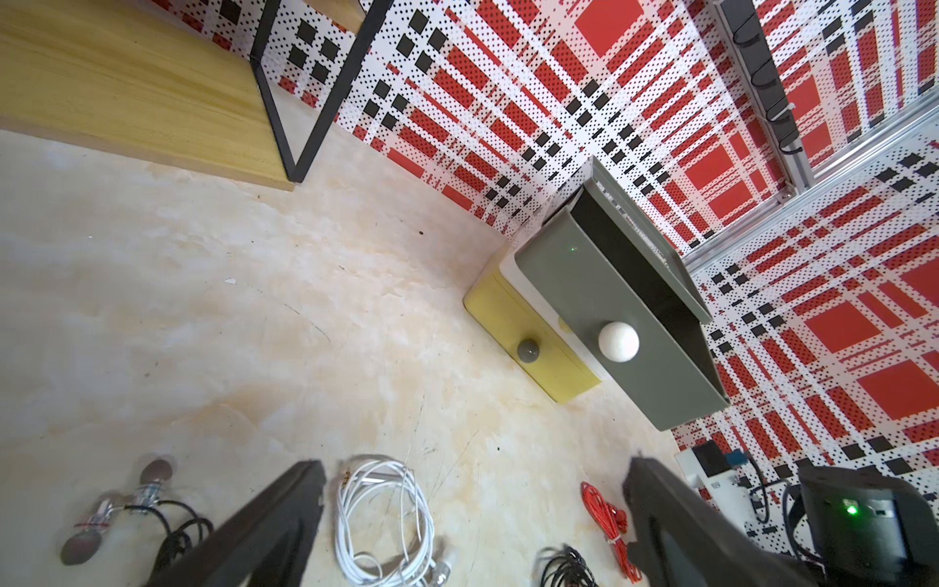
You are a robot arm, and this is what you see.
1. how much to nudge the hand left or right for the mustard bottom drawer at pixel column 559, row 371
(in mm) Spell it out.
One hundred twelve millimetres to the right.
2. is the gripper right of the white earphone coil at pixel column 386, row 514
Yes.
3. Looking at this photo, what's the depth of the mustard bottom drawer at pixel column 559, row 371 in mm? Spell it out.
Four hundred thirty-seven millimetres.
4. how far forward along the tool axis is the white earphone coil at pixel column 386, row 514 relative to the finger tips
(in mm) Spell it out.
Eighty-five millimetres.
